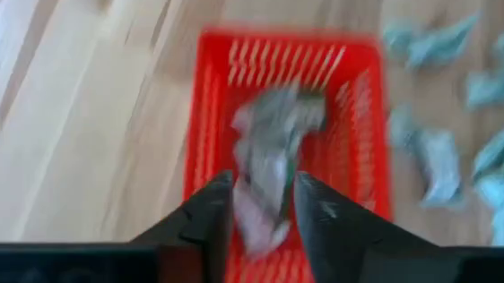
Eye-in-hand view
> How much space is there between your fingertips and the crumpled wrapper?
About 9.4 cm straight-line.
